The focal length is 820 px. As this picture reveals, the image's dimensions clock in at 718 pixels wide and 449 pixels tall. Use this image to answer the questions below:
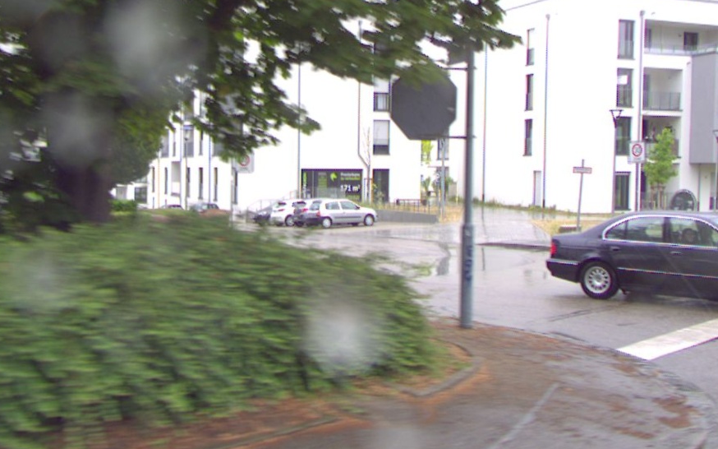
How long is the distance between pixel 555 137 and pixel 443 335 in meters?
47.6

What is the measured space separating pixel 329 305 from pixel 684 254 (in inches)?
350

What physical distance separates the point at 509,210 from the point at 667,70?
13.4 metres

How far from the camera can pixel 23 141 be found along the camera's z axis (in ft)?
22.2

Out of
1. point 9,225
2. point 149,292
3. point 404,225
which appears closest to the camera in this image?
point 149,292

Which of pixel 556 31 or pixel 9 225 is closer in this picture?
pixel 9 225

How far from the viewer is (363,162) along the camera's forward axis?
187 feet

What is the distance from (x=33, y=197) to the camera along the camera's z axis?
7121 mm

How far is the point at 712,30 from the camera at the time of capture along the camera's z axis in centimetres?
5911

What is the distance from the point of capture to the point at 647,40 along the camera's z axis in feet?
177

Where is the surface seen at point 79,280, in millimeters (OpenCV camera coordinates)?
(-1529, 294, 4304)

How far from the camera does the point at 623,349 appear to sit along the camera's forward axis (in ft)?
29.6

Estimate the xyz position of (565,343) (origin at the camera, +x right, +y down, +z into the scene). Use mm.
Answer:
(2101, 1182, 8888)

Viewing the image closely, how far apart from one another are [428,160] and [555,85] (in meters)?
19.7

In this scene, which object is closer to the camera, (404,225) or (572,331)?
(572,331)

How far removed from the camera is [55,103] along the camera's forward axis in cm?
739

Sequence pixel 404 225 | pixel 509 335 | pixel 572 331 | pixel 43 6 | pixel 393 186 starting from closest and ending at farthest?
pixel 43 6
pixel 509 335
pixel 572 331
pixel 404 225
pixel 393 186

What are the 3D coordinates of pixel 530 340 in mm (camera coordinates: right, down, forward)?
(1741, 1162, 8866)

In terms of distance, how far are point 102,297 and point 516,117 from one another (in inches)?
2181

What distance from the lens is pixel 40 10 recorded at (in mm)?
7341

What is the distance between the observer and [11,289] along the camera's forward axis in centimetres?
387

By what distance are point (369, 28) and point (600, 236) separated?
8.52 metres
